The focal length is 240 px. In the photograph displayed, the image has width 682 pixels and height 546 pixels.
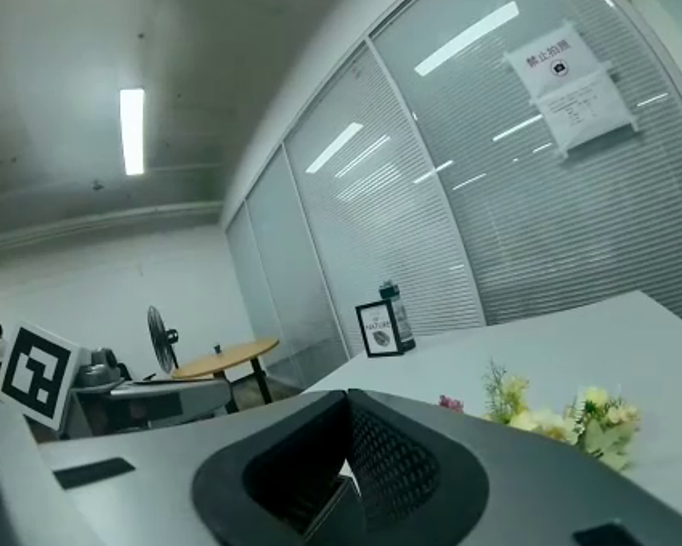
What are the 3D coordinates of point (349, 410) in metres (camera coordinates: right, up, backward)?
(0.003, -0.062, -0.101)

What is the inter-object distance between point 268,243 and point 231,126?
184.6 cm

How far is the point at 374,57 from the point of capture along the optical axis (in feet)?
3.700

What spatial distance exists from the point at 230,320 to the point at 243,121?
2831mm

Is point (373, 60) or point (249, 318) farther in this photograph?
point (249, 318)

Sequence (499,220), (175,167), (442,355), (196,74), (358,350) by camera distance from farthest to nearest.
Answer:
1. (175,167)
2. (196,74)
3. (358,350)
4. (499,220)
5. (442,355)

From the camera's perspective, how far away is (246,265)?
3.303m

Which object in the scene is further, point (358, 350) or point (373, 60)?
point (358, 350)

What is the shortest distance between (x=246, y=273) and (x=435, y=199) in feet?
9.634

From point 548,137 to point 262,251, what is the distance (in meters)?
2.714

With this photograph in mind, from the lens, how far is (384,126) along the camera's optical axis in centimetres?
122.1

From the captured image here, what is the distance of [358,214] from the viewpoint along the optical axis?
1.507 meters

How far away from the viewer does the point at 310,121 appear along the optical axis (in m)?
1.691

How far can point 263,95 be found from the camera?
2.125 meters

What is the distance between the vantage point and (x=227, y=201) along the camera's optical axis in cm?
341.3

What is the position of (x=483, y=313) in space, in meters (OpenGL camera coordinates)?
(0.667, -0.193, -1.026)

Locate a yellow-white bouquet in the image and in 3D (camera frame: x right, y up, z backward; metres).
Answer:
[557, 416], at (0.256, -0.173, -0.203)

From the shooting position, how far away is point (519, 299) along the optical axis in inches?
35.48
